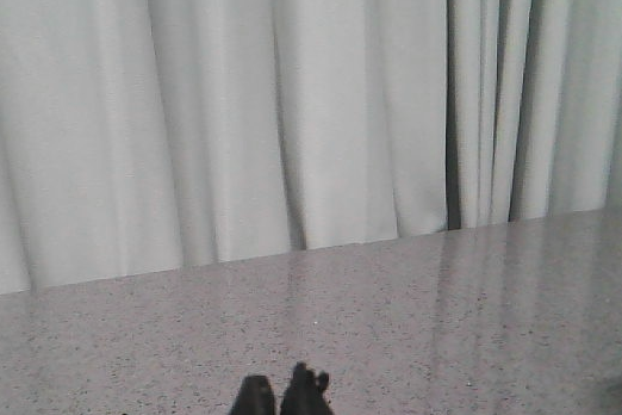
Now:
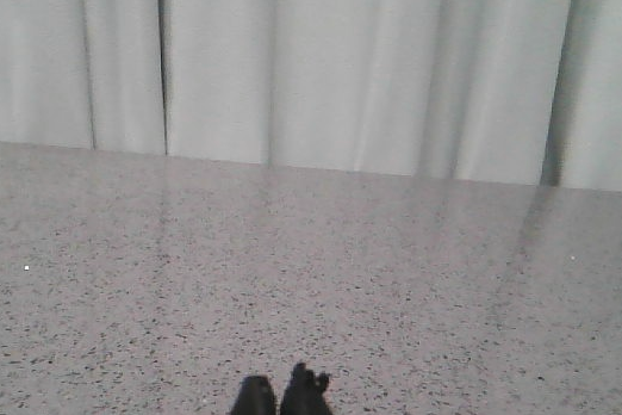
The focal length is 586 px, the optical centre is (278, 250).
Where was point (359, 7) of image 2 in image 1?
[88, 130]
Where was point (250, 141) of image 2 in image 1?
[6, 271]
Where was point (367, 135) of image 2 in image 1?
[126, 242]
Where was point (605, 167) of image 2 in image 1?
[339, 227]
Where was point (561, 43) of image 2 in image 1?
[276, 134]
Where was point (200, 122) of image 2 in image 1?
out of view
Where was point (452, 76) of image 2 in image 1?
[193, 175]
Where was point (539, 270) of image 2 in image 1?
[289, 345]
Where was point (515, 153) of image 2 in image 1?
[264, 230]
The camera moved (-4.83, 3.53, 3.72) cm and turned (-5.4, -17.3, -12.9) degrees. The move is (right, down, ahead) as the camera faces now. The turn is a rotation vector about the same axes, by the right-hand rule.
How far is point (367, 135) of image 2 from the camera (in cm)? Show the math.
In image 1: (126, 242)
Lens distortion: small
With the camera's turn undone = (126, 242) rotated by (5.4, 17.3, 12.9) degrees = (316, 174)
Disparity in x = 316 - 367 = -51 px
Pixels from centre = 316 - 278 = 38 px
Depth = (focal length · move right - pixels from centre · move ahead) / disparity = (586 · (-4.83) - 38 · 3.72) / (-51) = (-2830.38 - 141.36) / (-51) = -2971.74 / (-51) = 58.3 cm
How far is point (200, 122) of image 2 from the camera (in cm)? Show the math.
In image 1: out of view, so can't triangulate
Depth ≈ 58.7 cm
